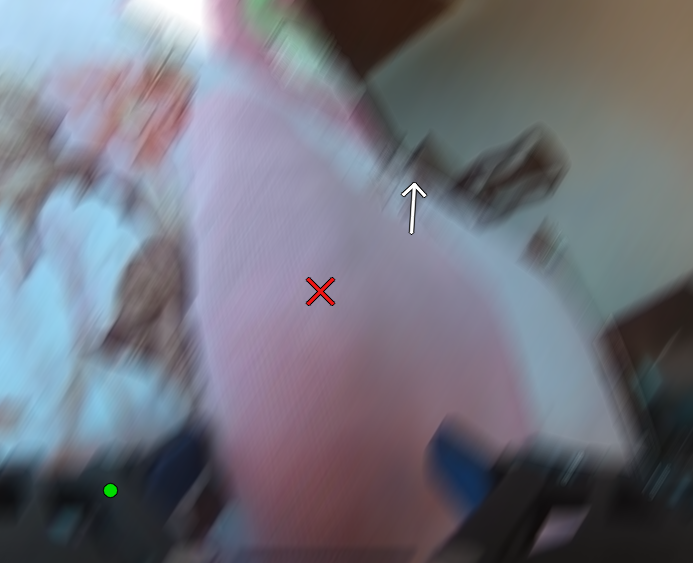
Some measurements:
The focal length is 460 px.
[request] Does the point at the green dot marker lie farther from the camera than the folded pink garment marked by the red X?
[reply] No
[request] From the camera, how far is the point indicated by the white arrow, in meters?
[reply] 0.4
